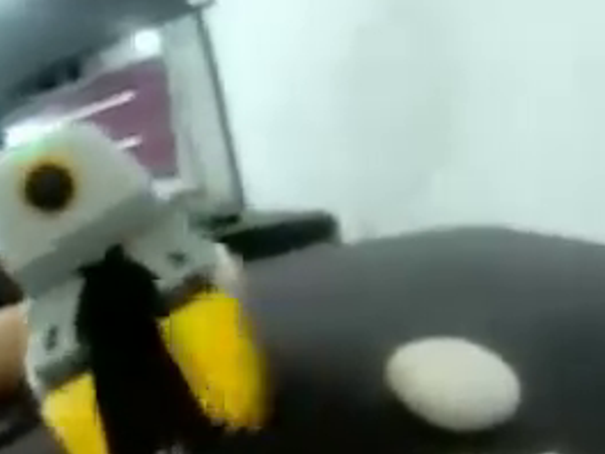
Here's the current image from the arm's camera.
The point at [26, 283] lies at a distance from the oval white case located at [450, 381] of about 7.5 in.
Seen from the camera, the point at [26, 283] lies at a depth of 7.8 in.
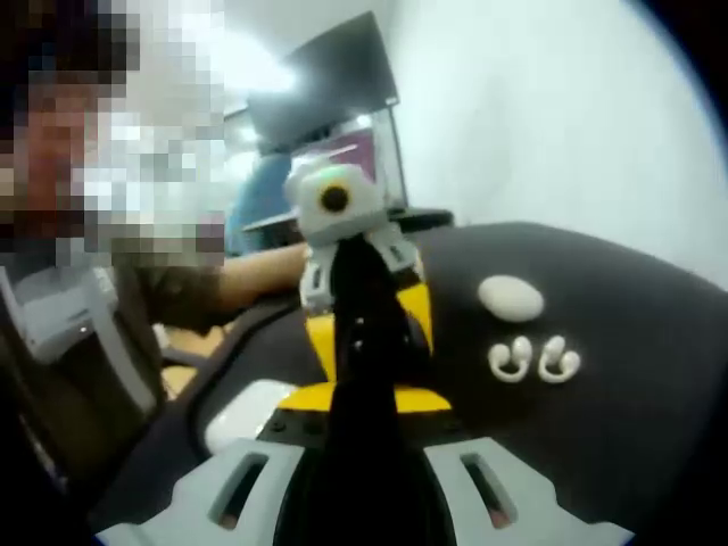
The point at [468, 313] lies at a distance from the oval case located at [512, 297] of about 1.8 in.
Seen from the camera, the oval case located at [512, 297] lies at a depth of 6.3 in.
